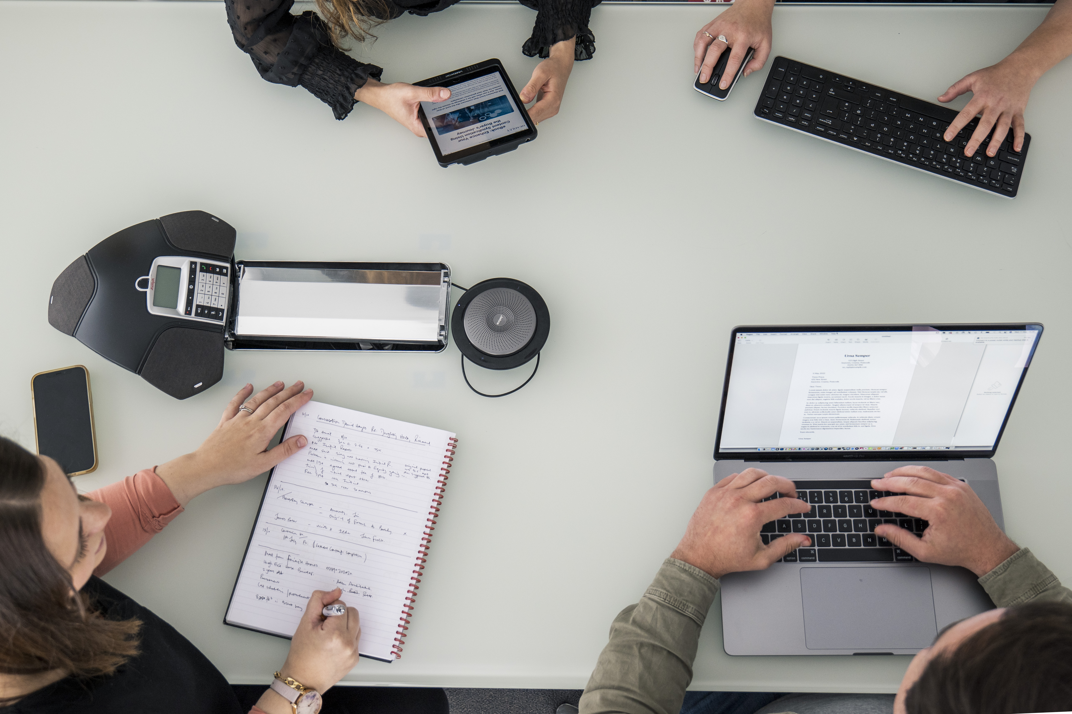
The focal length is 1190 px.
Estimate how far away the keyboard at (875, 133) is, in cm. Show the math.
Edges: (763, 85), (1022, 168)
True size ≈ 38.5 cm
Size in the image = √((1022 - 763)² + (168 - 85)²) = 272 px
Depth = focal length × true size / size in the image = 1190 × 38.5 / 272 = 168.4 cm
